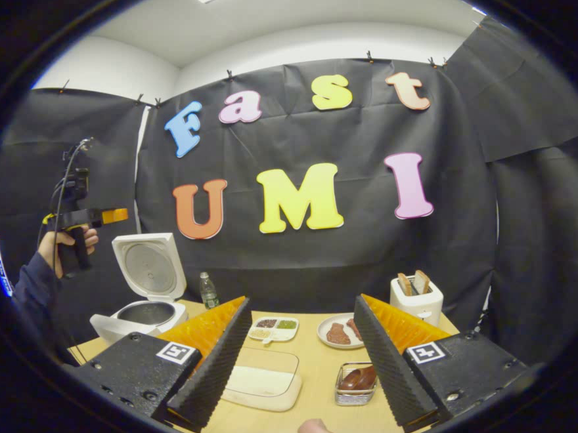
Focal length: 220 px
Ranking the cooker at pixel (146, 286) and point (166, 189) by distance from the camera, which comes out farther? Point (166, 189) lies farther out.
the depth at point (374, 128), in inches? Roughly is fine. I'd say 32 inches.
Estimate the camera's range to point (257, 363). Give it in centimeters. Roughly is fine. Close to 44 centimeters.
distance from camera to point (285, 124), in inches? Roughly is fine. The depth is 36 inches.
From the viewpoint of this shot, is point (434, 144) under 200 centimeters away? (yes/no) yes
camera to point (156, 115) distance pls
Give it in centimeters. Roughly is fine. The depth is 109 centimeters.
